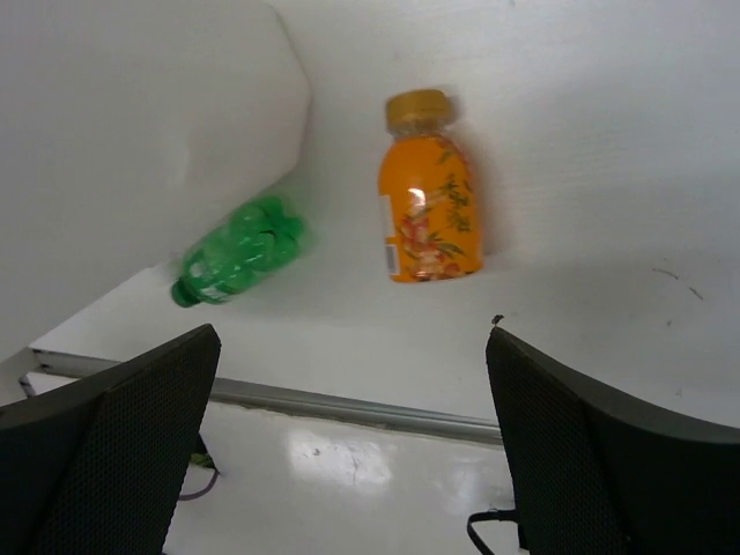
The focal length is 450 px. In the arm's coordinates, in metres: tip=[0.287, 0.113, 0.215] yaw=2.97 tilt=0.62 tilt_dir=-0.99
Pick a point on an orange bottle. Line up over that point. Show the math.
Orange bottle: at (426, 202)
Where the gripper would land: (468, 215)
Error right in the image ≈ -0.024 m
Error up in the image ≈ 0.007 m
Image right, in the arm's axes = (cos(yaw), sin(yaw)) = (cos(2.97), sin(2.97)) = (-0.985, 0.171)
Image up, in the arm's axes = (-sin(yaw), cos(yaw)) = (-0.171, -0.985)
Move = error right * image right + error up * image up = -0.024 * (-0.985, 0.171) + 0.007 * (-0.171, -0.985) = (0.022, -0.011) m
Goal = tip + move = (0.287, 0.113) + (0.022, -0.011) = (0.309, 0.102) m
Length of the move = sqrt(0.022^2 + (-0.011)^2) = 0.025 m
Lined up before moving (within 0.02 m)? 0.025 >= 0.02, so no
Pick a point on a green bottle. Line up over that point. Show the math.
Green bottle: at (237, 257)
Where the gripper would land: (468, 215)
Error right in the image ≈ -0.185 m
Error up in the image ≈ -0.062 m
Image right, in the arm's axes = (cos(yaw), sin(yaw)) = (cos(2.97), sin(2.97)) = (-0.985, 0.171)
Image up, in the arm's axes = (-sin(yaw), cos(yaw)) = (-0.171, -0.985)
Move = error right * image right + error up * image up = -0.185 * (-0.985, 0.171) + (-0.062) * (-0.171, -0.985) = (0.193, 0.029) m
Goal = tip + move = (0.287, 0.113) + (0.193, 0.029) = (0.480, 0.142) m
Length of the move = sqrt(0.193^2 + 0.029^2) = 0.195 m
Lined up before moving (within 0.02 m)? 0.195 >= 0.02, so no
